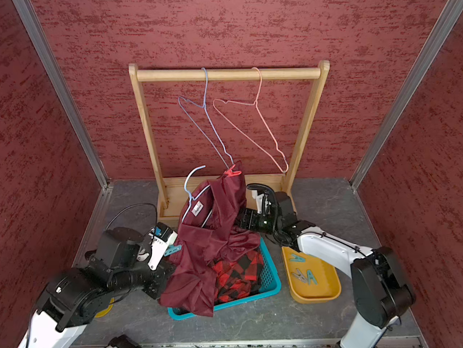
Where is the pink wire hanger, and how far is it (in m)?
(285, 172), 0.785 m
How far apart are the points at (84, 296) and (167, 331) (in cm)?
50.8
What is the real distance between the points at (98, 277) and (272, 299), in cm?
61.8
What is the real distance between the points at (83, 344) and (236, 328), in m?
0.472
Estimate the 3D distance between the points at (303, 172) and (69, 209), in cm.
99.9
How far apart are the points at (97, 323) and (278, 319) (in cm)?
58.0
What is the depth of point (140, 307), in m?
0.869
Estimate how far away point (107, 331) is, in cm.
82.3
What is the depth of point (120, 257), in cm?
44.2
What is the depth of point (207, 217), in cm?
71.1
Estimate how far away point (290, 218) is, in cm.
73.2
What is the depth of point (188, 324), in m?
0.836
